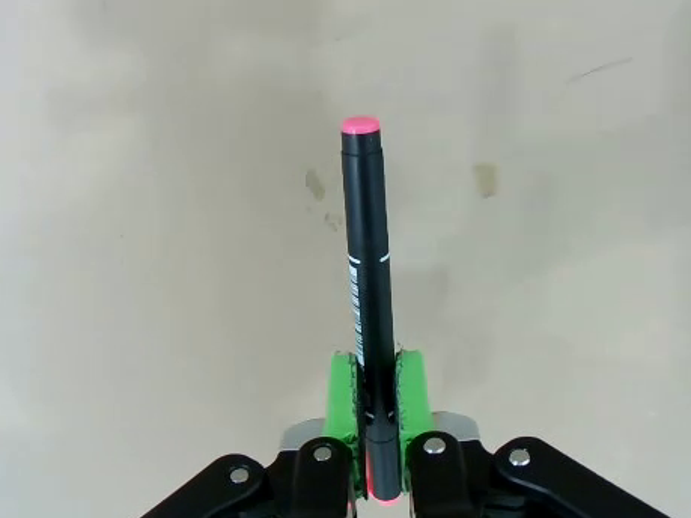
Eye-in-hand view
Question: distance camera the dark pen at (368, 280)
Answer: About 13.1 centimeters from the camera.

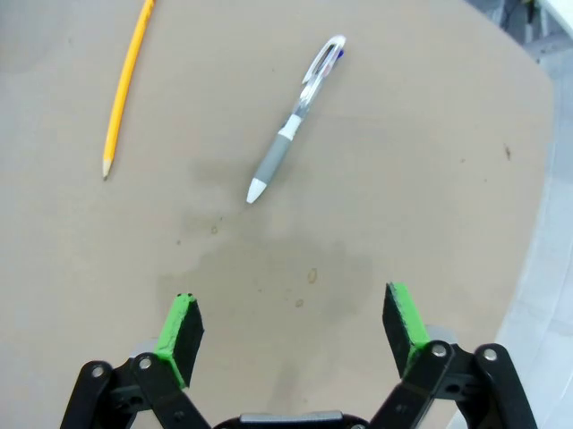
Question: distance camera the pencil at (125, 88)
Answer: About 19.5 centimeters from the camera.

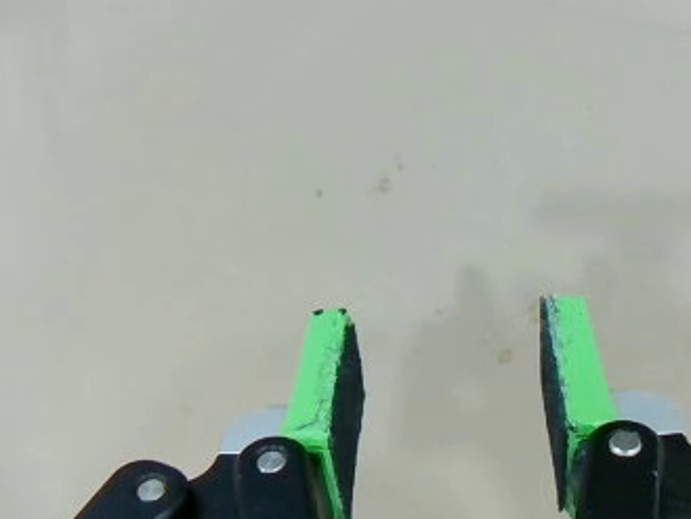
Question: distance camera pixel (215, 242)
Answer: About 31.5 centimeters from the camera.

